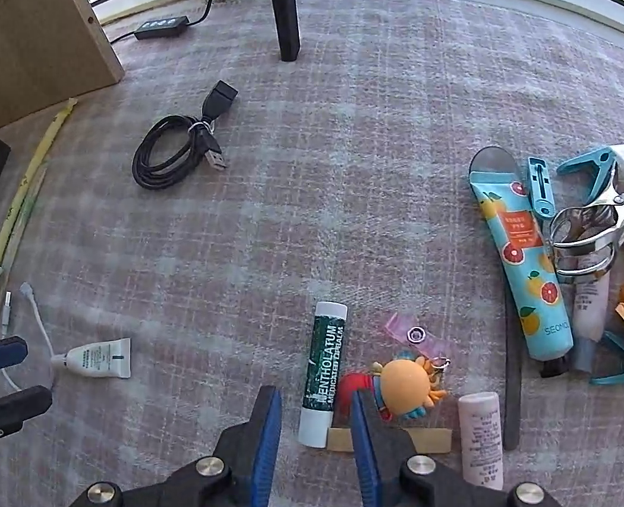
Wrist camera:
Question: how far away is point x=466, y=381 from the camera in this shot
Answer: I'd estimate 6 inches.

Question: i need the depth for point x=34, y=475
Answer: Around 7 inches.

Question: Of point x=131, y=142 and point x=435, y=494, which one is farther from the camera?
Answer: I think point x=131, y=142.

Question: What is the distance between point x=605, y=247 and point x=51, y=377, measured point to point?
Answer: Around 14 inches.

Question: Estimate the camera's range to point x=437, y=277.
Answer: The camera is 7 inches from point x=437, y=277.

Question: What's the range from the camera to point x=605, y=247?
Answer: The camera is 6 inches from point x=605, y=247.

